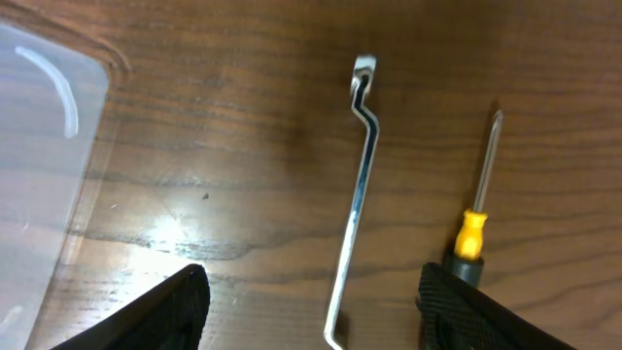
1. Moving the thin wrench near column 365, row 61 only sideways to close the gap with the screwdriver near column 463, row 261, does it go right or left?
right
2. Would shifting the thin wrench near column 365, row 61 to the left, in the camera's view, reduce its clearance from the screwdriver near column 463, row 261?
no
